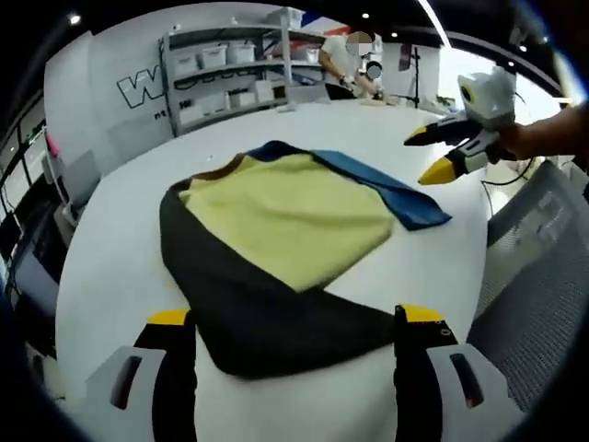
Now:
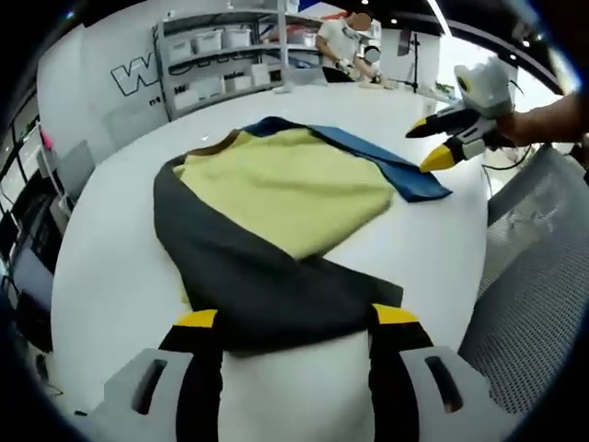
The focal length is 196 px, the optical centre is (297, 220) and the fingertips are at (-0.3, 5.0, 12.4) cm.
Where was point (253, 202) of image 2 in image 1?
[257, 232]
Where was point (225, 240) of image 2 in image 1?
[230, 273]
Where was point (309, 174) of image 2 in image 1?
[312, 203]
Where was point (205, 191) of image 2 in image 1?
[210, 220]
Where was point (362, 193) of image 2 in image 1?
[363, 224]
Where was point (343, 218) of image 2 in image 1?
[344, 250]
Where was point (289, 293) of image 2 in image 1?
[290, 325]
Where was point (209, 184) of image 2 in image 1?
[214, 212]
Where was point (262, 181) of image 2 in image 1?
[266, 210]
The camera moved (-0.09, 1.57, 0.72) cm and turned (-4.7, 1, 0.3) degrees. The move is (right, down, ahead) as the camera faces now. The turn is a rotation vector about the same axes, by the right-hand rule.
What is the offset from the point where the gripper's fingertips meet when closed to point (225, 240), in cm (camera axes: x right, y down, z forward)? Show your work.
Same point in image 1: (230, 273)
Lens distortion: too large to triangulate
Depth by eye: about 14.7 cm
Right of the camera: about -5.7 cm
Down from the camera: about 1.6 cm
Offset = (right, down, depth) - fingertips = (-5.7, 1.6, 14.7) - (-0.3, 5.0, 12.4) = (-5.4, -3.4, 2.3) cm
Between the fingers? no
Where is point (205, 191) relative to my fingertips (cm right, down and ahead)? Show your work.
Same point in image 1: (210, 220)
Lens distortion: too large to triangulate
Depth by eye: about 22.3 cm
Right of the camera: about -11.5 cm
Down from the camera: about -3.6 cm
Offset = (right, down, depth) - fingertips = (-11.5, -3.6, 22.3) - (-0.3, 5.0, 12.4) = (-11.2, -8.6, 9.9) cm
Between the fingers? no
